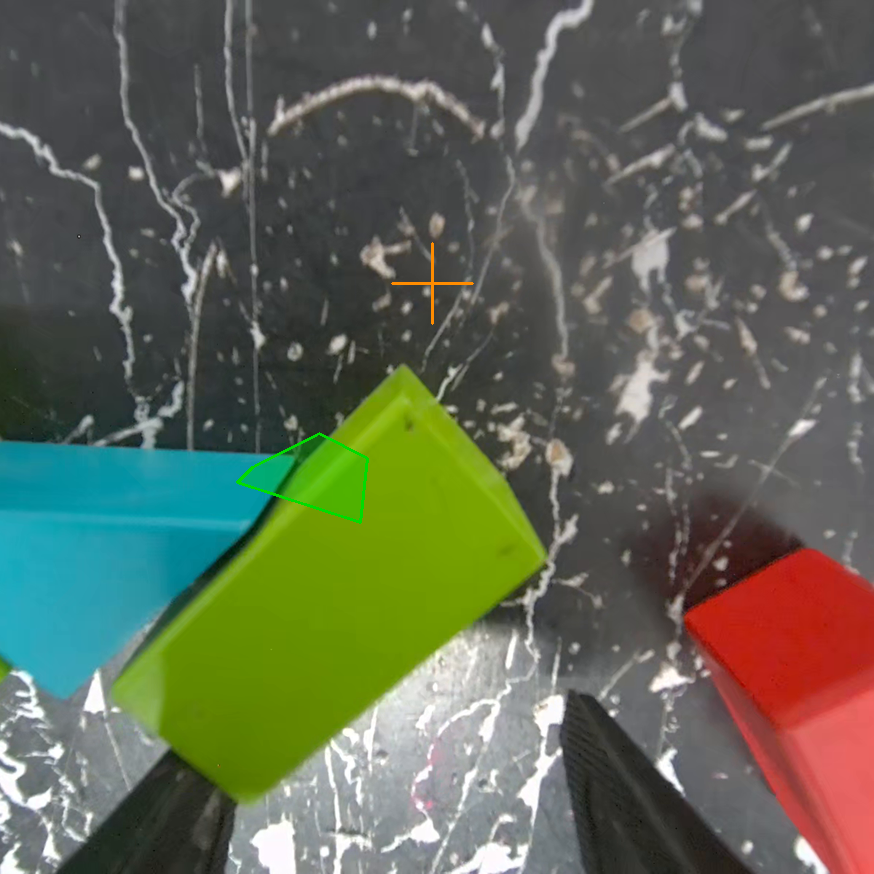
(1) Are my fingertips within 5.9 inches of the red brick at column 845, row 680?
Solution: yes
